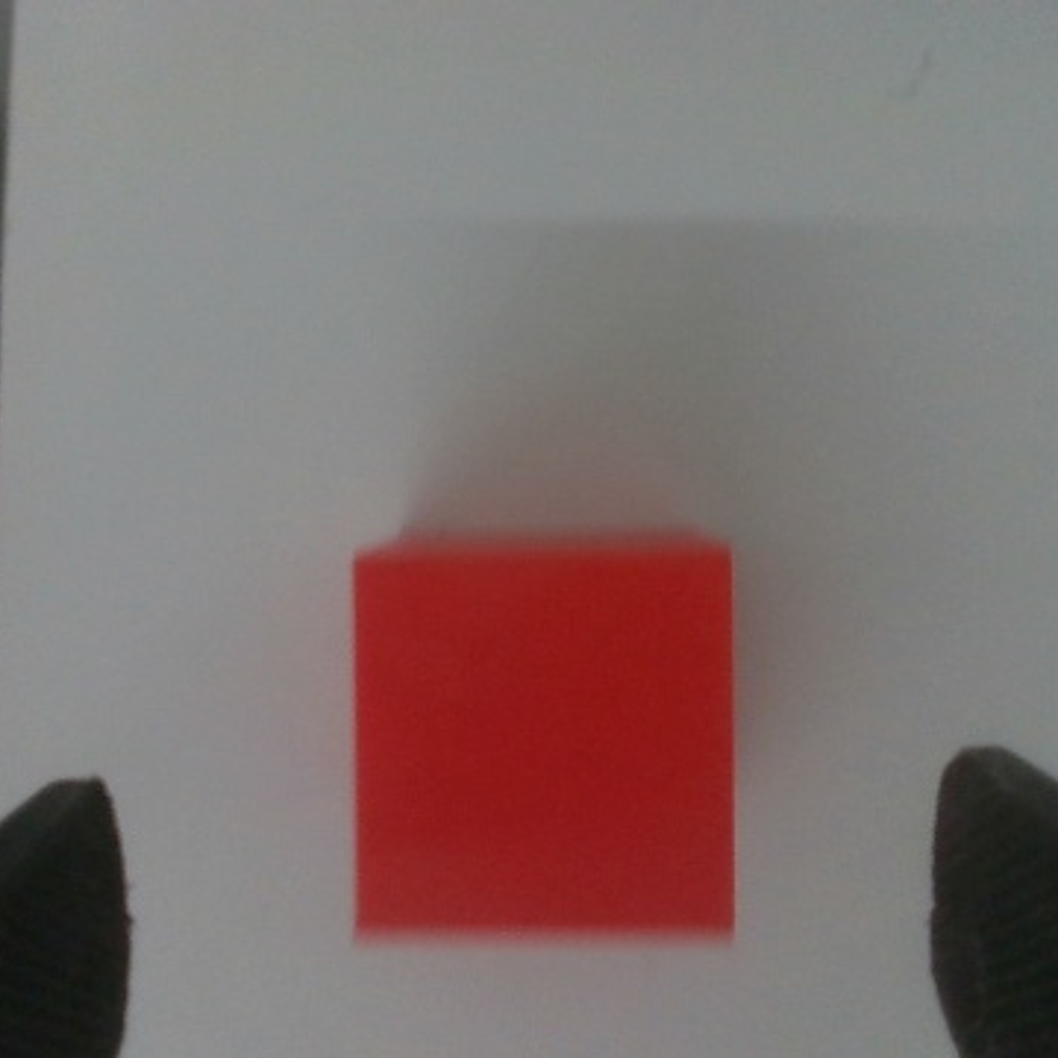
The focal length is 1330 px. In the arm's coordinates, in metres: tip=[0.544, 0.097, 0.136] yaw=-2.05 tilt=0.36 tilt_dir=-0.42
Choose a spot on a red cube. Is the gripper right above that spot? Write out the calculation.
Red cube: pixel (545, 739)
Going straight down, the gripper lands at: (540, 768)
Gap right in the image ≈ 0.000 m
Gap up in the image ≈ 0.004 m
Image right, in the arm's axes = (cos(yaw), sin(yaw)) = (cos(-2.05), sin(-2.05)) = (-0.461, -0.887)
Image up, in the arm's axes = (-sin(yaw), cos(yaw)) = (0.887, -0.461)
Move = gap right × image right + gap up × image up = 0.000 × (-0.461, -0.887) + 0.004 × (0.887, -0.461) = (0.004, -0.002) m
Goal = tip + move = (0.544, 0.097) + (0.004, -0.002) = (0.548, 0.095) m
Distance to move = √(0.004² + (-0.002)²) = 0.004 m
Lined up (within 0.02 m)? 0.004 < 0.02, so yes
